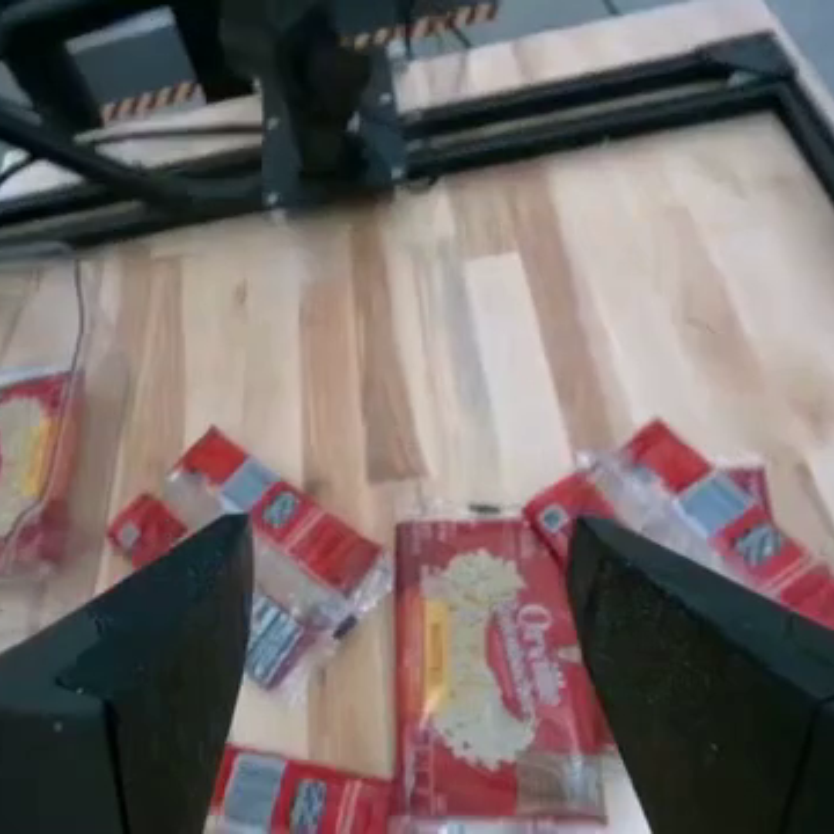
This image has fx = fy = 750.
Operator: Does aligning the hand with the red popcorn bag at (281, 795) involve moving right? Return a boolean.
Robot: false
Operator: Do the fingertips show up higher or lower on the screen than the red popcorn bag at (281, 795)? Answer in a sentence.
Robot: In the picture, the fingertips appear higher than the red popcorn bag at (281, 795).
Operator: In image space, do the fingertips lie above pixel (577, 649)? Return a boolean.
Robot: True.
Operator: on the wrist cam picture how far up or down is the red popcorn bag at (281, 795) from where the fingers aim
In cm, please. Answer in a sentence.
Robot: The vertical component of the red popcorn bag at (281, 795)'s offset from the gripper axis, in the wrist image, is 26.7 centimetres down.
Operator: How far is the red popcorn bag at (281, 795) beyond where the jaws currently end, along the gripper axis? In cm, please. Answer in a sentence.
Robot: The remaining forward travel before the fingers are even with the red popcorn bag at (281, 795) is 20.1 centimetres.
